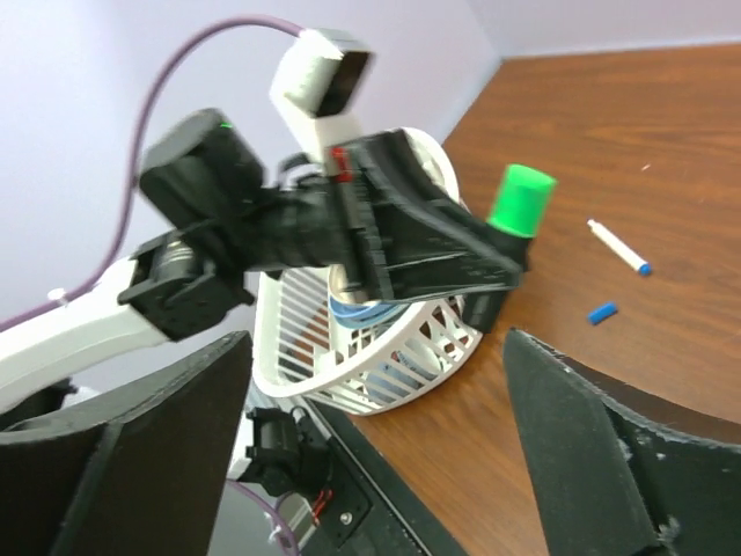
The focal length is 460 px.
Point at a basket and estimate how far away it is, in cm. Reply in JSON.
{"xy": [366, 370], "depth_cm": 49.2}
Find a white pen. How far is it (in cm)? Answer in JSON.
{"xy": [610, 240], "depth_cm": 54.1}
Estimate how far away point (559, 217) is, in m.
0.612
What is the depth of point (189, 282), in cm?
31.6
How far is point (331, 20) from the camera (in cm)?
72.2
